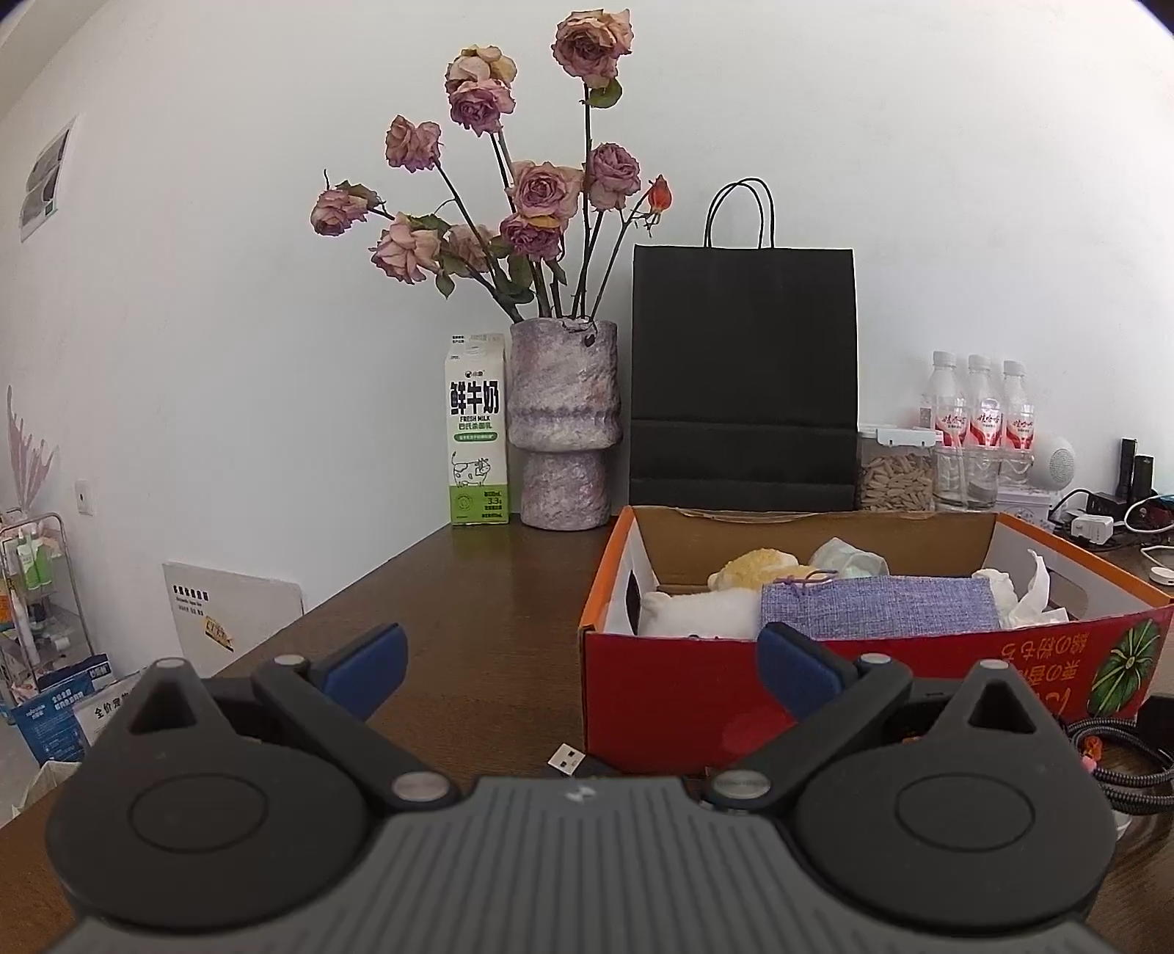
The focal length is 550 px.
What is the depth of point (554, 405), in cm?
60.2
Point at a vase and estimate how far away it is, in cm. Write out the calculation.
Location: (564, 389)
Endpoints: (508, 424), (619, 424)
Size in the image = 619 - 508 = 111 px
Real size ~ 13.0 cm
Depth = focal length * real size / size in the image = 550 * 13.0 / 111 = 64.4 cm
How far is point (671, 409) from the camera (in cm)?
59.3
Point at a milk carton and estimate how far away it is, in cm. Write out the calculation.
Location: (475, 369)
Endpoints: (447, 429), (505, 428)
Size in the image = sqrt((505 - 447)**2 + (429 - 428)**2) = 58 px
Real size ~ 7.1 cm
Depth = focal length * real size / size in the image = 550 * 7.1 / 58 = 67.3 cm
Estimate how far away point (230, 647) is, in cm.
93.3
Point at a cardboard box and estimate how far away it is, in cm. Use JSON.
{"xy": [674, 707], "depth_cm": 20.6}
